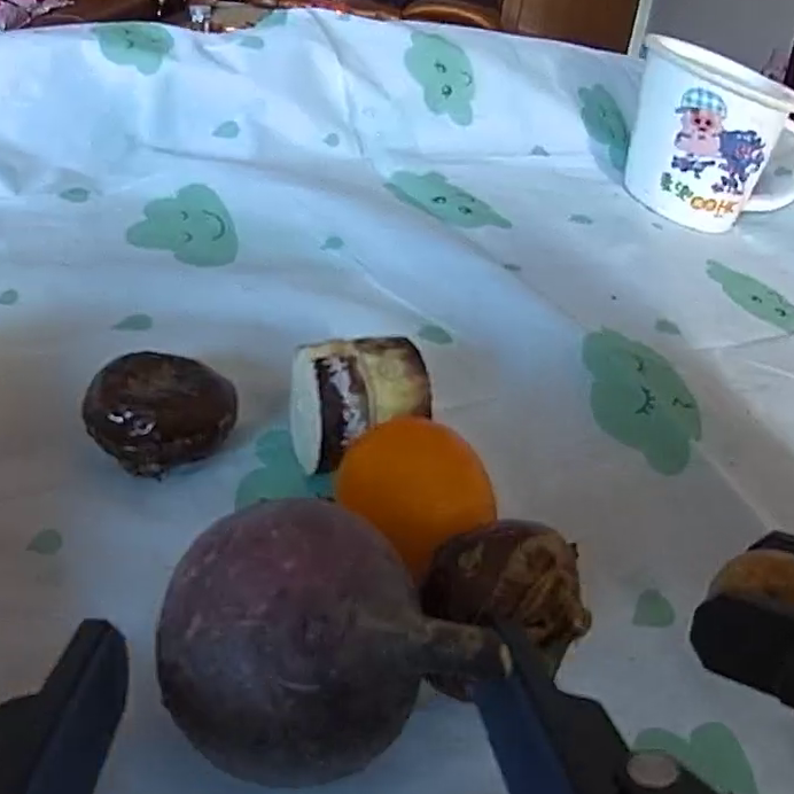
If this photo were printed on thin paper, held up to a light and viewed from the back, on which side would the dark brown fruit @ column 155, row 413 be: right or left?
right
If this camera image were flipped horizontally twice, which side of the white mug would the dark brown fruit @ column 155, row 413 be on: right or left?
left
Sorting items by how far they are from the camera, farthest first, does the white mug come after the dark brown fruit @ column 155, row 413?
no
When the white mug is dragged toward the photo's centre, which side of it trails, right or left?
right
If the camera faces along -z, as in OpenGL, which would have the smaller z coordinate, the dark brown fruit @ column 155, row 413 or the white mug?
the white mug
